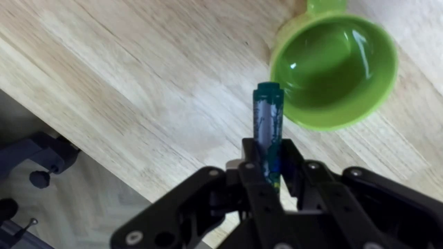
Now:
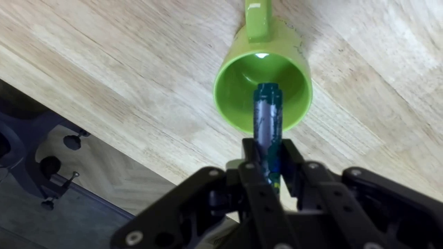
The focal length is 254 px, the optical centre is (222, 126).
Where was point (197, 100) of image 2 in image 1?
[221, 108]
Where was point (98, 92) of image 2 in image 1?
[102, 96]
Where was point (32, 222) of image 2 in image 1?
out of view
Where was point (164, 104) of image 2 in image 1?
[180, 113]
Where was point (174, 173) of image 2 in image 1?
hidden
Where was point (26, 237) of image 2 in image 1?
out of view
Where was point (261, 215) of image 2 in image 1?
on the gripper
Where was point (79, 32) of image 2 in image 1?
[95, 21]
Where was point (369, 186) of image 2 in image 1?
on the gripper
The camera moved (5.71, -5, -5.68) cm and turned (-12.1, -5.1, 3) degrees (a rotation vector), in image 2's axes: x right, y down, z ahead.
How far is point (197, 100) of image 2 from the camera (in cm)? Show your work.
In image 1: (221, 108)
Lens distortion: small
Corrected for the turn = (221, 108) rotated by (12.1, 5.1, -3) degrees = (242, 52)
Disparity in y = 52 - 100 = -48 px
Pixels from centre = 52 - 126 = -74 px
Depth = (focal length * move down - pixels from centre * move ahead) / disparity = (254 * (-5) - (-74) * (-5.68)) / (-48) = (-1270 - 420.32) / (-48) = -1690.32 / (-48) = 35.2 cm
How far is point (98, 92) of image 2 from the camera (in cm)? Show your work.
In image 1: (102, 96)
Lens distortion: small
Corrected for the turn = (102, 96) rotated by (12.1, 5.1, -3) degrees = (121, 48)
Disparity in y = 48 - 92 = -44 px
Pixels from centre = 48 - 126 = -78 px
Depth = (focal length * move down - pixels from centre * move ahead) / disparity = (254 * (-5) - (-78) * (-5.68)) / (-44) = (-1270 - 443.04) / (-44) = -1713.04 / (-44) = 38.9 cm
